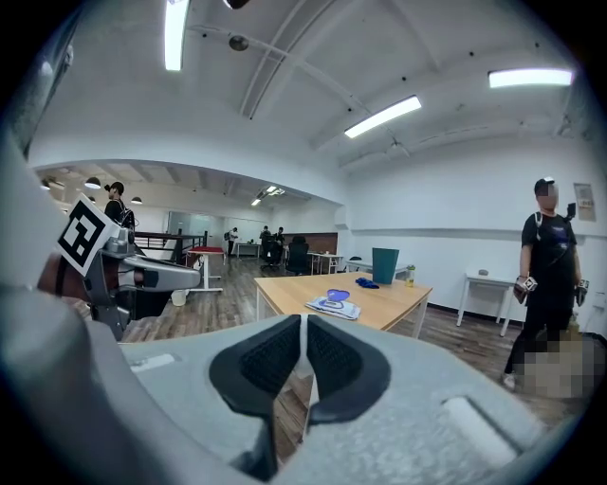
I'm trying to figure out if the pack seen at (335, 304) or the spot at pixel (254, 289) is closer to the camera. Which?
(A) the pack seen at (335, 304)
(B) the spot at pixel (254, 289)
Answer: (A) the pack seen at (335, 304)
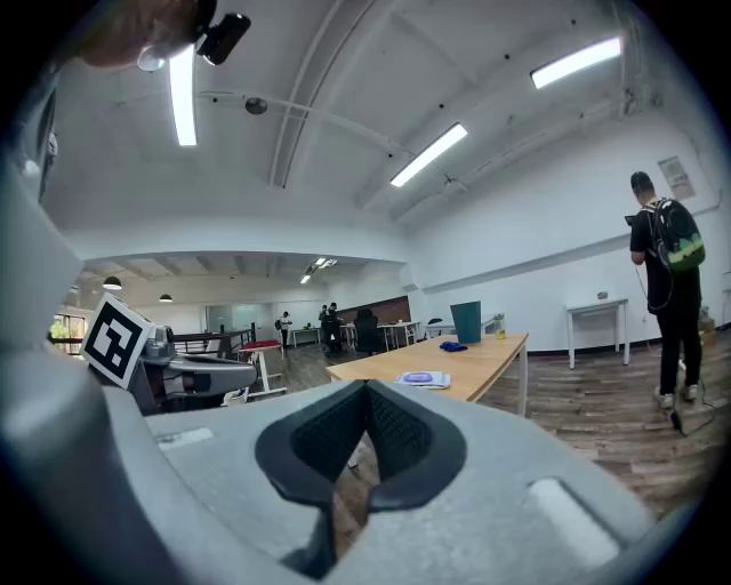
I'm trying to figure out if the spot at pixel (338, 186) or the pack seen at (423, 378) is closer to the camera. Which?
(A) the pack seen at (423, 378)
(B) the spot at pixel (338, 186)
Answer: (A) the pack seen at (423, 378)
